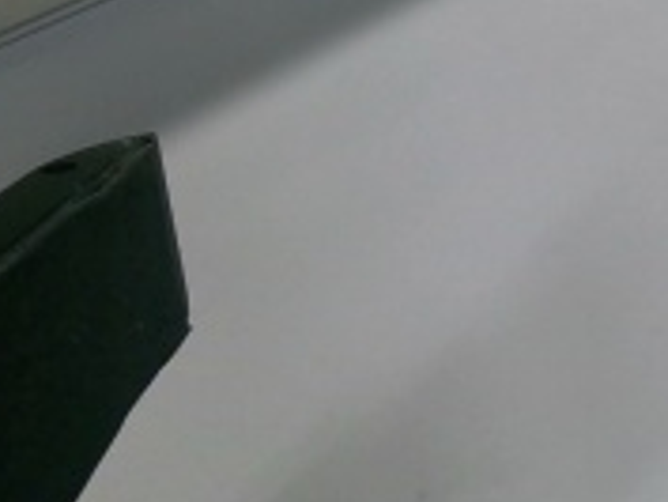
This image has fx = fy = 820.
how far away is pixel (439,337) from the camera in this shot
Use cm.
I'd say 16.3 cm.
Compute the norm of the vector from pixel (349,383) to pixel (560,318). Use cm.
I get 4.4 cm.
How far is pixel (413,379) from me, looking through this camera in cm?
15.9 cm or so.
Find the distance between pixel (413,379) and pixel (318,277). Use cm.
Looks like 2.9 cm.
Give me the range from the camera to pixel (458,232). Use cm.
17.6 cm, roughly.
